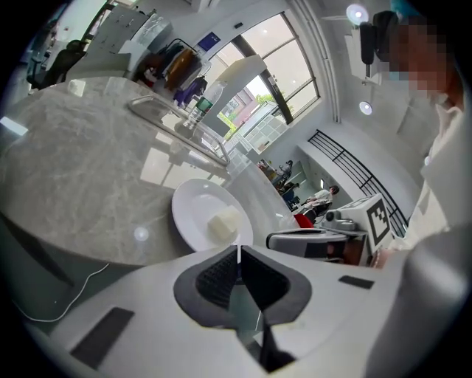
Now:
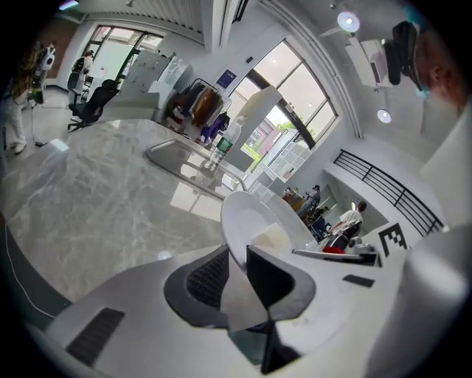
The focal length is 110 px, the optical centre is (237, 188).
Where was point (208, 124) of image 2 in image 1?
[182, 88]
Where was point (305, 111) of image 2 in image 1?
[288, 86]
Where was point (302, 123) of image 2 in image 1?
[282, 98]
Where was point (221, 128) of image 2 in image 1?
[197, 93]
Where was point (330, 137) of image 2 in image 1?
[309, 116]
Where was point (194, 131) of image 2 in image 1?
[166, 94]
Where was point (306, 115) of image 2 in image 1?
[288, 90]
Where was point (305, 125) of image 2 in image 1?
[286, 100]
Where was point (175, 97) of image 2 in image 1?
[149, 58]
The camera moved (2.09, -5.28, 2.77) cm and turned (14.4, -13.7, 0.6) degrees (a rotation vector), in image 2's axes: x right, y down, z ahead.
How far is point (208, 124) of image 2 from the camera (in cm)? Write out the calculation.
Same point in image 1: (182, 88)
Lens distortion: too large to triangulate
Depth by eye ~ 237.9 cm
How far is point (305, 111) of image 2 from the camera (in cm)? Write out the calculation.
Same point in image 1: (288, 86)
Lens distortion: too large to triangulate
Depth by eye ~ 309.4 cm
